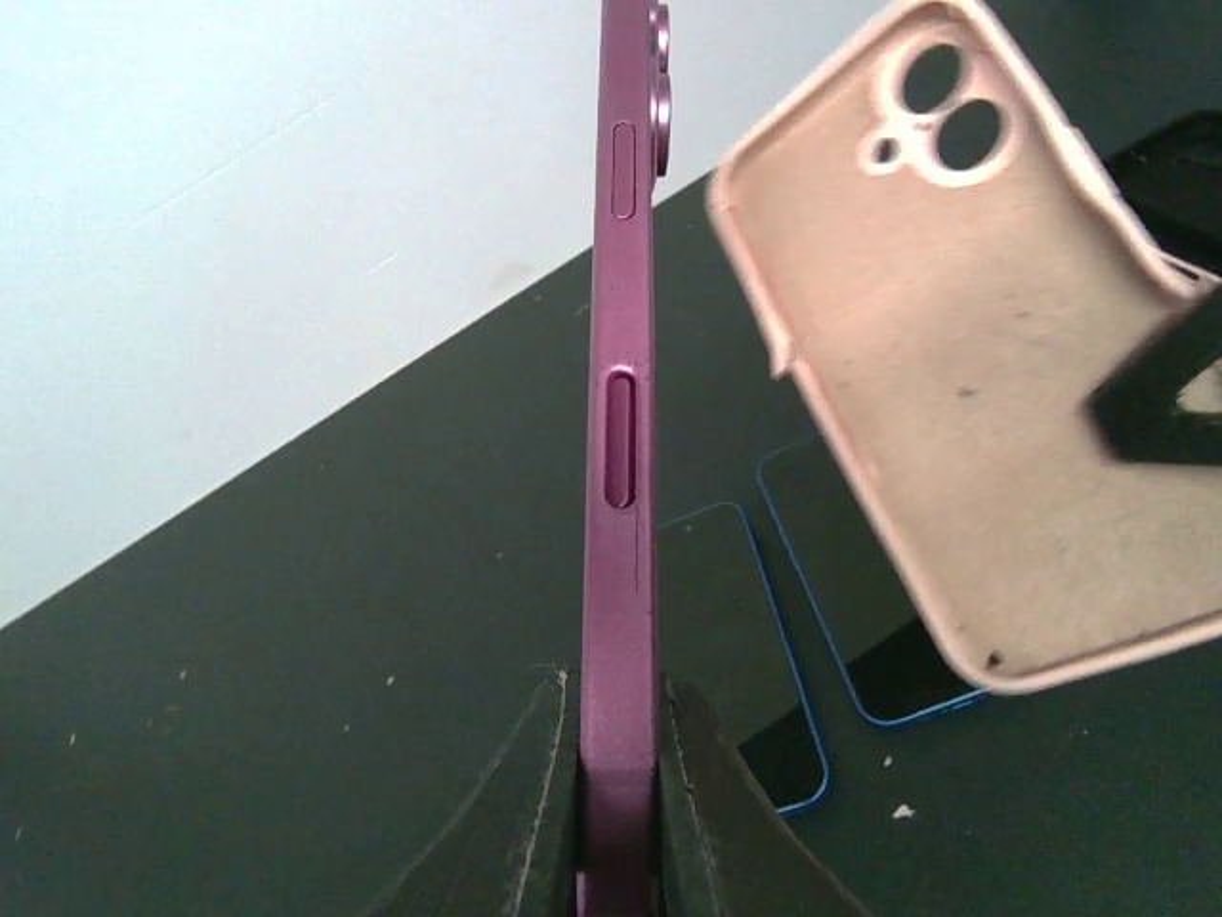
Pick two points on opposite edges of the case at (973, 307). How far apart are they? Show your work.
Actual span ≈ 15.7 cm
Endpoints: (828, 63), (1176, 649)
Span in the image = √((1176 - 828)² + (649 - 63)²) = 682 px
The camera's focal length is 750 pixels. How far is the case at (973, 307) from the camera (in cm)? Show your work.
Depth = focal length · actual span / span in the image = 750 · 15.7 / 682 = 17.3 cm
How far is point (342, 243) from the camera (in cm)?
54.0
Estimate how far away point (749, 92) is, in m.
0.59
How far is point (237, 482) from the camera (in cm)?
60.3
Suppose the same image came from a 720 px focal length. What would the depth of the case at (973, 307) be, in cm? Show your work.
Depth = focal length · actual span / span in the image = 720 · 15.7 / 682 = 16.6 cm
